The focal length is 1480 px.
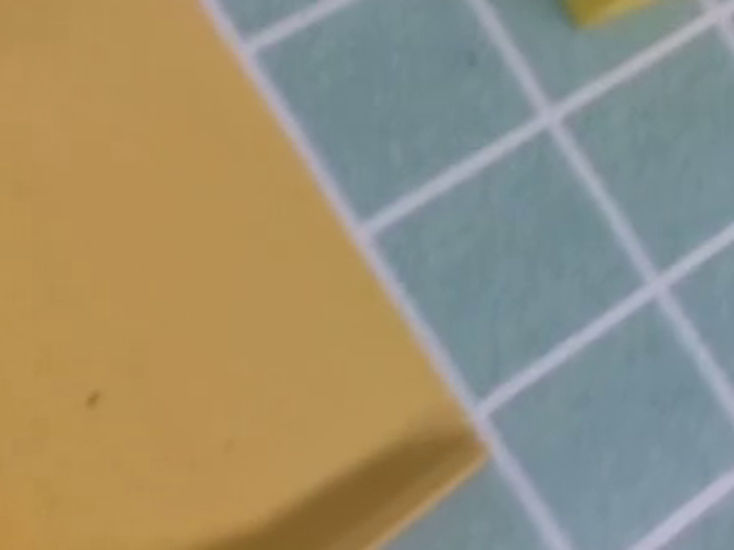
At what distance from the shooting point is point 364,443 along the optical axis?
0.269 m

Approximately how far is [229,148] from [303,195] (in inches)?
0.62

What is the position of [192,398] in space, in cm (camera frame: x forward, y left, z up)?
(26.2, 3.0, -2.2)

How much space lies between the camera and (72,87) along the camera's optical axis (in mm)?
266

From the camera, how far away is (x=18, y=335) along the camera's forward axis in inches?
10.04

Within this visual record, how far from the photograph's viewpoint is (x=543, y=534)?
27.7 centimetres

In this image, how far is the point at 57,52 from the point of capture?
0.875ft

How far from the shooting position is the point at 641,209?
11.68 inches

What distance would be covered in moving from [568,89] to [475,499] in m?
0.085

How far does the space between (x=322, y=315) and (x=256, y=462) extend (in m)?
0.029

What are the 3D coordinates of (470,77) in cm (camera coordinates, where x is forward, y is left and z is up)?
(29.1, -2.0, 3.9)

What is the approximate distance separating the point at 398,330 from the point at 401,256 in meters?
0.014

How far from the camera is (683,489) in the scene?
28.7 centimetres

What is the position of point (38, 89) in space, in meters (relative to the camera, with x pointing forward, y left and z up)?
(0.264, 0.057, 0.032)

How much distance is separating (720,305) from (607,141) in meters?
0.040

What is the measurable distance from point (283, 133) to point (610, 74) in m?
0.071

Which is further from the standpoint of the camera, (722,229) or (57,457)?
(722,229)

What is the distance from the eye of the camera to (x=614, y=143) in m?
0.298

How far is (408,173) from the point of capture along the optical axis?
283mm

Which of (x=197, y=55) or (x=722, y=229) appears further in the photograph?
(x=722, y=229)
